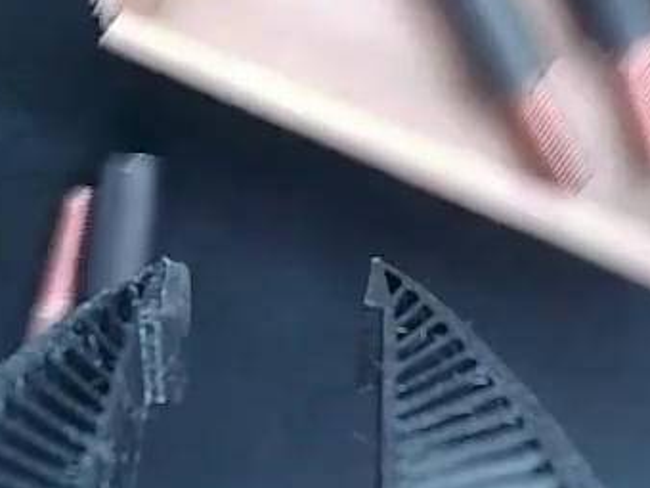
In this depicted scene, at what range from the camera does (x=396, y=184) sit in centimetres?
23.7

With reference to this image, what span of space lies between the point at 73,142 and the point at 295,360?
84mm

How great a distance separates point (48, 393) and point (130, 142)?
0.135 meters

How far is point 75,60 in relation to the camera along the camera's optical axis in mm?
222

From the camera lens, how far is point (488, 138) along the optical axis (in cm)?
23.1

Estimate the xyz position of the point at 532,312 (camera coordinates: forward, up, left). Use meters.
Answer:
(0.244, -0.018, -0.055)

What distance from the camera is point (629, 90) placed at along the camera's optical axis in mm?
229

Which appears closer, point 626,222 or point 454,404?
point 454,404

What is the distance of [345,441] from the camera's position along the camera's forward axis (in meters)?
0.245

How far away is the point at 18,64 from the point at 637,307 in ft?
0.580

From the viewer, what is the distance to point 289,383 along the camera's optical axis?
0.795 feet

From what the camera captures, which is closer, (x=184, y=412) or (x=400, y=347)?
(x=400, y=347)

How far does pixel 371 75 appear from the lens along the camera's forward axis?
0.741ft

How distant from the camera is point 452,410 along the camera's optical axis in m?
0.101

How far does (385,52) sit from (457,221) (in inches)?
1.95

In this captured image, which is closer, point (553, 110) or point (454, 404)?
point (454, 404)

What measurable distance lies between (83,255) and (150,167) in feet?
0.096

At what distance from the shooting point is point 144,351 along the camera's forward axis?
119mm

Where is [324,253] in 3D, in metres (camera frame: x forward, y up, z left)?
(0.238, -0.003, 0.000)

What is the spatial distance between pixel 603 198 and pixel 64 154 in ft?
0.464

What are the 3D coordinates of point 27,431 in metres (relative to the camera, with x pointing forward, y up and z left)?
(0.095, -0.021, 0.033)
